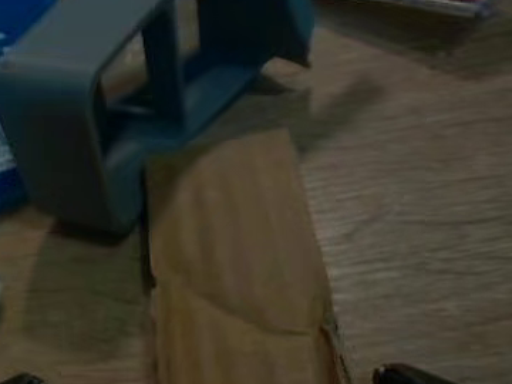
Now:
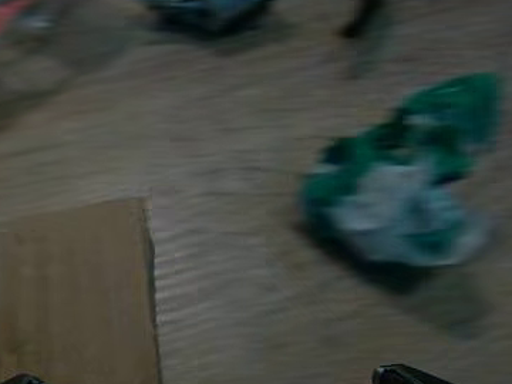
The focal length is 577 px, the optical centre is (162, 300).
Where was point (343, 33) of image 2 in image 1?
out of view
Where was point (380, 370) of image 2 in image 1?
on the gripper
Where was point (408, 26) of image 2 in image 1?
out of view
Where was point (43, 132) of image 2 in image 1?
out of view
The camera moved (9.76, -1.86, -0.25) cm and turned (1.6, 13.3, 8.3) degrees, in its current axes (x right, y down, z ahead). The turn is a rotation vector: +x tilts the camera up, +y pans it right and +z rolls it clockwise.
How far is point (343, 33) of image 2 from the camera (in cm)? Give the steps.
Same point in image 1: out of view, so can't triangulate
Depth ≈ 19.1 cm
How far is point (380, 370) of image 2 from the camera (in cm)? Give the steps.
Same point in image 1: it moves with the camera, so can't triangulate
Depth ≈ 10.9 cm
